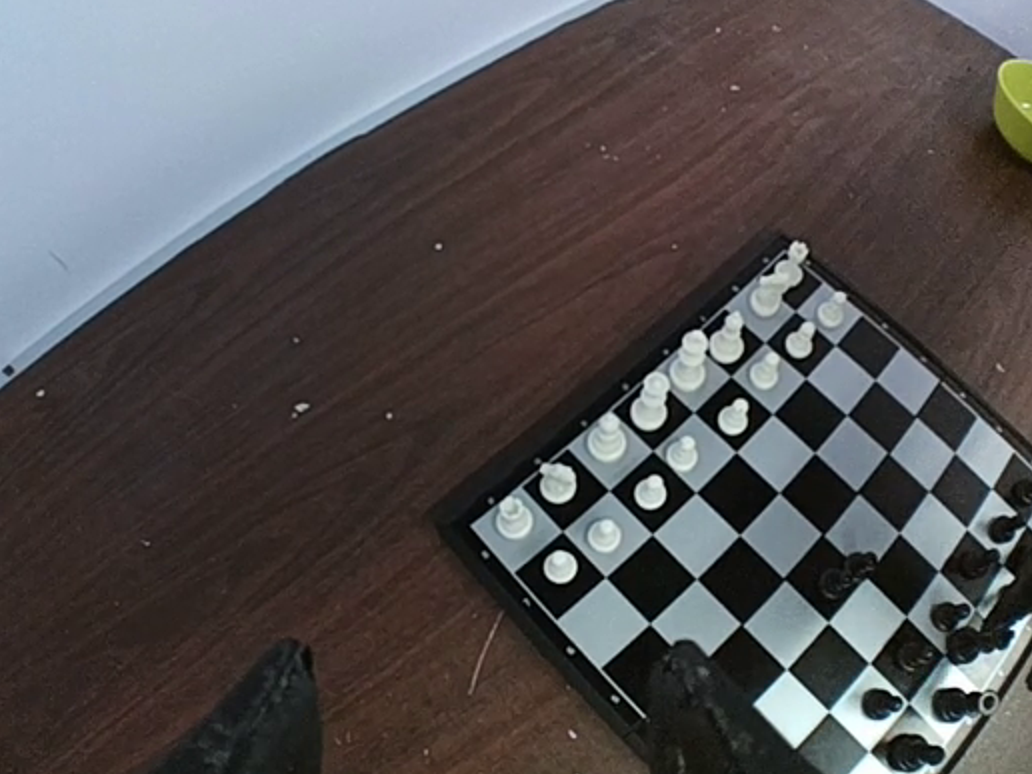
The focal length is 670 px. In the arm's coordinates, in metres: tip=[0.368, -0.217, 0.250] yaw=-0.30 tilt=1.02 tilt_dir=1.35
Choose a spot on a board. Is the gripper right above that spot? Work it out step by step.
Board: at (867, 453)
Where the gripper would land: (543, 709)
Error right in the picture: about 0.181 m
Error up in the picture: about 0.115 m
Picture right, in the arm's axes = (cos(yaw), sin(yaw)) = (cos(-0.30), sin(-0.30)) = (0.955, -0.296)
Picture up, in the arm's axes = (-sin(yaw), cos(yaw)) = (0.296, 0.955)
Move = error right * picture right + error up * picture up = 0.181 * (0.955, -0.296) + 0.115 * (0.296, 0.955) = (0.207, 0.056) m
New position = tip + move = (0.368, -0.217) + (0.207, 0.056) = (0.575, -0.161) m
Distance to move = sqrt(0.207^2 + 0.056^2) = 0.214 m
Lined up (within 0.02 m)? 0.214 >= 0.02, so no
